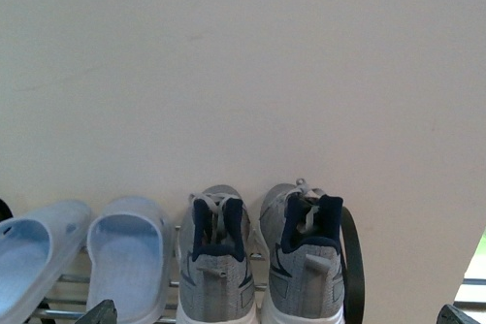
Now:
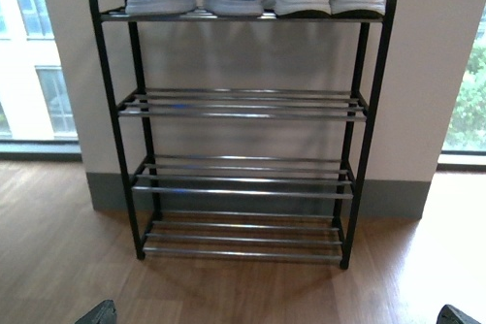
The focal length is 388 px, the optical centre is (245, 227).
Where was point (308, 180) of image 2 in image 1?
hidden
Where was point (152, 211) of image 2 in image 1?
hidden
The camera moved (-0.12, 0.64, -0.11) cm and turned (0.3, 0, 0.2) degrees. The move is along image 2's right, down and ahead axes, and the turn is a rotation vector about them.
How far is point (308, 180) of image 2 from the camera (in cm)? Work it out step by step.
Match in image 1: hidden, so can't triangulate
Estimated depth: about 103.9 cm
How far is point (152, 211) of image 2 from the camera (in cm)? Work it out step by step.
Match in image 1: hidden, so can't triangulate
Estimated depth: about 110.7 cm
